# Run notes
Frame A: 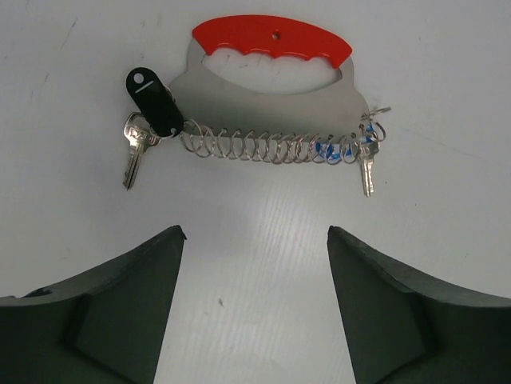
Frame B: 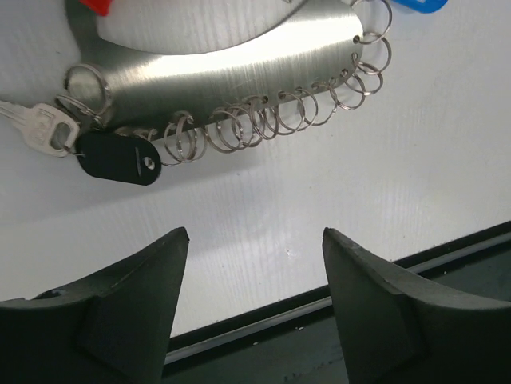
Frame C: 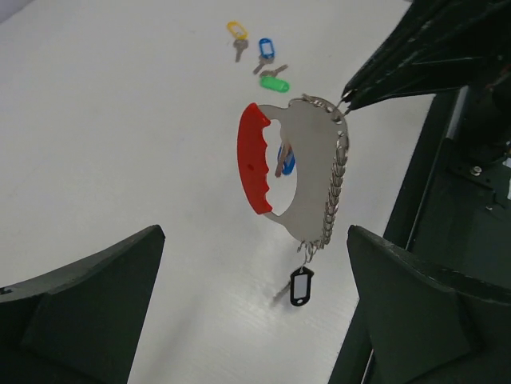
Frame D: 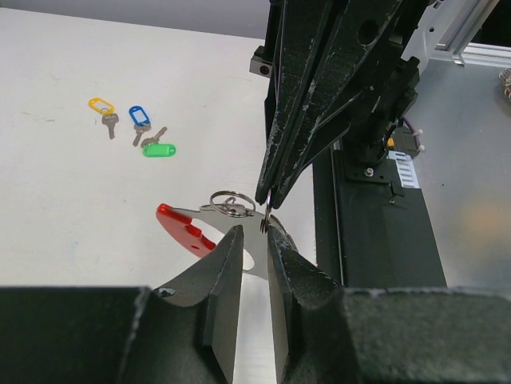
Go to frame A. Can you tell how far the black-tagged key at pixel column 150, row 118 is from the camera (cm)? 20.9
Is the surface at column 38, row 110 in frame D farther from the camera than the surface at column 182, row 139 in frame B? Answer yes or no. yes
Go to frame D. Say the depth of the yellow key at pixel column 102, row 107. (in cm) 50.7
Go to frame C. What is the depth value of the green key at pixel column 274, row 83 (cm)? 49.4
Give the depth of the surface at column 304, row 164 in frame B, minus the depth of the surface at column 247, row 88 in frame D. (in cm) -37.2
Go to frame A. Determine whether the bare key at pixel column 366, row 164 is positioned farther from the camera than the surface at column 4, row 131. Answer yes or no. yes
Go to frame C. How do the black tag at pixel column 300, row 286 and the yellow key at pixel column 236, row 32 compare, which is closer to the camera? black tag
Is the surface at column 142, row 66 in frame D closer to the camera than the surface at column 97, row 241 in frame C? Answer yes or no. no
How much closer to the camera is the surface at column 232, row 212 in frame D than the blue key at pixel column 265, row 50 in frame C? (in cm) 35.6
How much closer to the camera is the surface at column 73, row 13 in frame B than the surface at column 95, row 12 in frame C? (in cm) 42.4
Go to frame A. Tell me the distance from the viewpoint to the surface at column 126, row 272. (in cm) 9.1
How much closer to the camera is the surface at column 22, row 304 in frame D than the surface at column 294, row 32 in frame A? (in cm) 19.4
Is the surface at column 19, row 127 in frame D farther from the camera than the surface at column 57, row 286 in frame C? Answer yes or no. yes
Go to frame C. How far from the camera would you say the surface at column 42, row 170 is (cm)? 41.2
